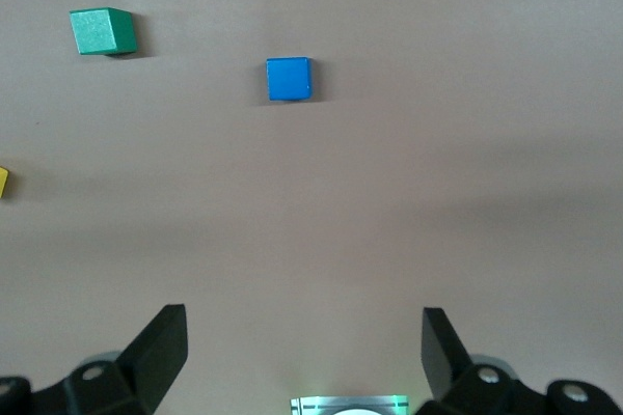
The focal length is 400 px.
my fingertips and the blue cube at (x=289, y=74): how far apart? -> 37.2 cm
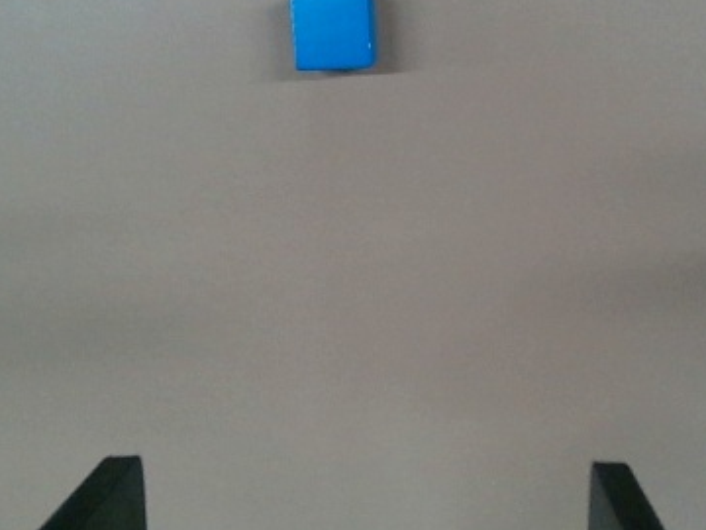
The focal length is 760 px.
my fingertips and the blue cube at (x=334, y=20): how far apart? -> 37.3 cm
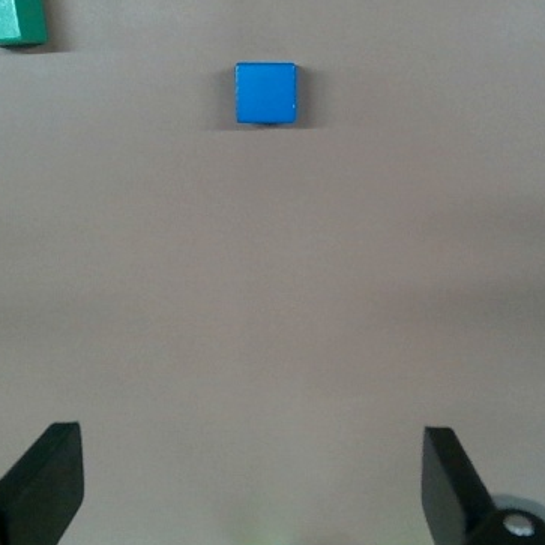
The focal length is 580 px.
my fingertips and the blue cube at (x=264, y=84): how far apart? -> 37.4 cm
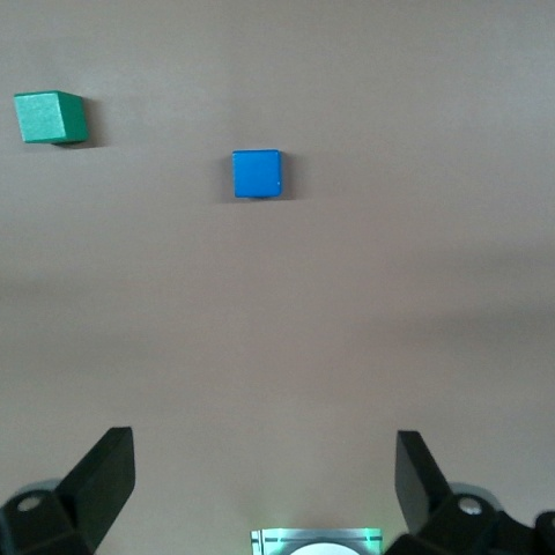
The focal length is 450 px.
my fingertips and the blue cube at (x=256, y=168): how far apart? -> 37.2 cm
